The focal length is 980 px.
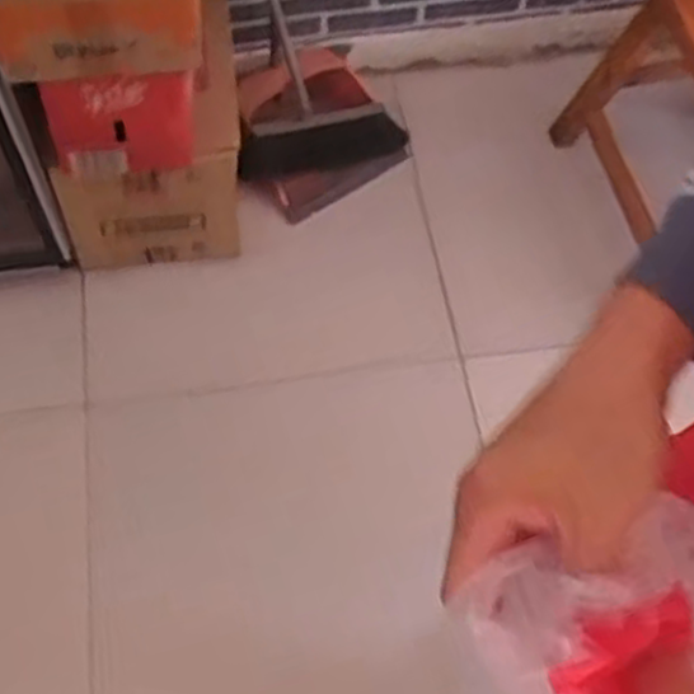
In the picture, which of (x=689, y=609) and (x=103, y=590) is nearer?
(x=689, y=609)

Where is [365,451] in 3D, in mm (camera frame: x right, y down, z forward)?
(26, 161, 1568)

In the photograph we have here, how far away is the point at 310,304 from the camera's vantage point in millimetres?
1662

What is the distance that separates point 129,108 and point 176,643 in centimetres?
76.2

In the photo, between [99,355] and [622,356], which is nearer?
[622,356]

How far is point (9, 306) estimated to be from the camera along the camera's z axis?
63.01 inches

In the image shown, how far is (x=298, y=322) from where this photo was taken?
1.645m

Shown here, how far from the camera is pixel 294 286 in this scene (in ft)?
5.501

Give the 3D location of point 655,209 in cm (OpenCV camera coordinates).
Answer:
(56.1, -25.6, 183.2)

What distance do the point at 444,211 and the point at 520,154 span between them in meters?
0.201

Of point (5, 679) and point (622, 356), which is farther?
point (5, 679)

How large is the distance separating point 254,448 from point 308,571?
7.90 inches

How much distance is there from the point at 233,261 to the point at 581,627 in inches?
52.99

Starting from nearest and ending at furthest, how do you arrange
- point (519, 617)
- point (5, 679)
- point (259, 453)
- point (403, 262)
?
1. point (519, 617)
2. point (5, 679)
3. point (259, 453)
4. point (403, 262)

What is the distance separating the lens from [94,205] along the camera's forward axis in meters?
1.491

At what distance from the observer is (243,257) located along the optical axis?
1.687 meters

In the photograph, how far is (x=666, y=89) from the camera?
5.781 feet

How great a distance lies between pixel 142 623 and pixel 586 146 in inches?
45.25

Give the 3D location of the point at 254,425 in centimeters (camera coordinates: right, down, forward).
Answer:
(-14.7, 12.2, 156.7)

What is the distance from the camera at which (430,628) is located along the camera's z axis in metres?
1.465

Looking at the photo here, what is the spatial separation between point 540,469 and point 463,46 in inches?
62.10

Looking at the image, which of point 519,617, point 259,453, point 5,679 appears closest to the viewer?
point 519,617

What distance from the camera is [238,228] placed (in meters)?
1.676
